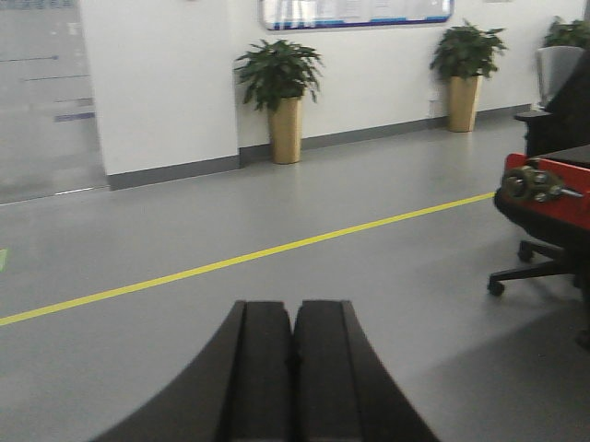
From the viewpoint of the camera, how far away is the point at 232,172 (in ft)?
11.753

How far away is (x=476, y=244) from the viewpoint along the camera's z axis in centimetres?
217.1

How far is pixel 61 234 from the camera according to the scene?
2.563m

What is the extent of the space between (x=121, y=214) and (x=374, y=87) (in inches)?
97.91

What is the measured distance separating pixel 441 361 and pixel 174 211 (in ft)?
6.127

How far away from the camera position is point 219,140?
3.576 m

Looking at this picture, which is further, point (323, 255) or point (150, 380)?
point (323, 255)

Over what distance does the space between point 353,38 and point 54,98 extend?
2.370 metres

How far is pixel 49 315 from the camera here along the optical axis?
5.902 ft

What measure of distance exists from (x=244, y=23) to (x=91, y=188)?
1661mm

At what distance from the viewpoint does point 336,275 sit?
6.446 ft

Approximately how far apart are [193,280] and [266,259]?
0.356 metres

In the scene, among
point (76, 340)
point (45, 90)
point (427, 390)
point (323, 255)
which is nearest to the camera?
point (427, 390)

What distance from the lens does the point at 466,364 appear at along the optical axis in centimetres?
140.8

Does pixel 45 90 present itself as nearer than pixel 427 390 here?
No

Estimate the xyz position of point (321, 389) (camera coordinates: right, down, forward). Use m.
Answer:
(0.007, 0.038, 0.092)

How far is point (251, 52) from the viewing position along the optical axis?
3.531 meters

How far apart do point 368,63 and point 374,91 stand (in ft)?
0.861

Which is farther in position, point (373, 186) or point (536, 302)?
point (373, 186)

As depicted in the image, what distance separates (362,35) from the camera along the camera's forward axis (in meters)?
3.926

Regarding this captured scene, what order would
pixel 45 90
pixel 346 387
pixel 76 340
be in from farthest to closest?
pixel 45 90 → pixel 76 340 → pixel 346 387

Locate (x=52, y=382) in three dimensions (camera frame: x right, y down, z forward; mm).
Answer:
(-730, 575, 1435)

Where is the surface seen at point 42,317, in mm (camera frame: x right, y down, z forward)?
(-943, 460, 1787)
